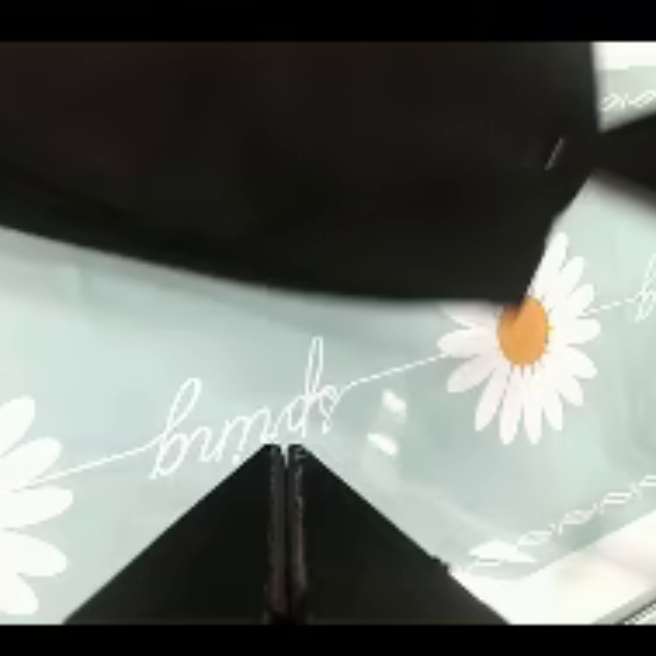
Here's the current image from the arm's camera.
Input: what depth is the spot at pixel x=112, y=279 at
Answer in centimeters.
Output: 33.0 centimeters
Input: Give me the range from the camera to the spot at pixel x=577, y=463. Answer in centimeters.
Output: 47.8 centimeters
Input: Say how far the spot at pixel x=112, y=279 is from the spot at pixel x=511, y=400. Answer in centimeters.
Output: 22.8 centimeters
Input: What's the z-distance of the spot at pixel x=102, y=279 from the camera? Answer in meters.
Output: 0.328 meters
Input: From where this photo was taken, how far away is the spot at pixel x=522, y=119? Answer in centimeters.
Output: 45.4 centimeters
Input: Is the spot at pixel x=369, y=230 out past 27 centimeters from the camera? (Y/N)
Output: Y
